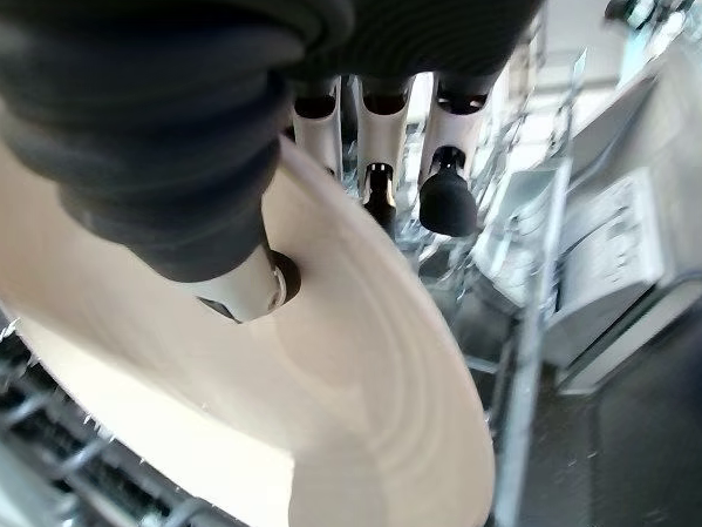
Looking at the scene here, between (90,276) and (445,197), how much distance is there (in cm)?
14.0

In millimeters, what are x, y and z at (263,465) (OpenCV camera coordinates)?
(-42, 98, 173)

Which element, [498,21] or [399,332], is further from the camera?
[399,332]

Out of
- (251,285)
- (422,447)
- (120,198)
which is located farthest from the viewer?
(422,447)

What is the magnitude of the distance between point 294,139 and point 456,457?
0.106 m

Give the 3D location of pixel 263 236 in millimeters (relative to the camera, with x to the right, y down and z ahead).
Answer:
(-19, -6, 77)

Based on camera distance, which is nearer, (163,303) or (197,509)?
(163,303)

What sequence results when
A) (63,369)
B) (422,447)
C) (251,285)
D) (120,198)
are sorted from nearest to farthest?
(120,198) < (251,285) < (422,447) < (63,369)

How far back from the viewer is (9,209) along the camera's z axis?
13.0cm

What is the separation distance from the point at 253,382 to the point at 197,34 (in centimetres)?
13.8

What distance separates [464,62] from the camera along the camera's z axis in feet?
0.243

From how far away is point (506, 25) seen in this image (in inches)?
2.60

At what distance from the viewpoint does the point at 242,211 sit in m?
0.063

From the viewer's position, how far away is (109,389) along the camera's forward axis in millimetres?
183

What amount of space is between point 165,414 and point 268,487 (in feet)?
0.218

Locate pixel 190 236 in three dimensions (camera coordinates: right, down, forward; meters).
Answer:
(-0.027, -0.004, 0.060)

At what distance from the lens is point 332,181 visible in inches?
3.03

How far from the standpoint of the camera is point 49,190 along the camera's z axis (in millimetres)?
128

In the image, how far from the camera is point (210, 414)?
0.588ft

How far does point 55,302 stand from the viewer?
0.150 m

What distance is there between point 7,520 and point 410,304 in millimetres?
260

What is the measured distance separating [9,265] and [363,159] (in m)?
0.147

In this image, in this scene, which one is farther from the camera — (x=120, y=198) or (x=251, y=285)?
(x=251, y=285)
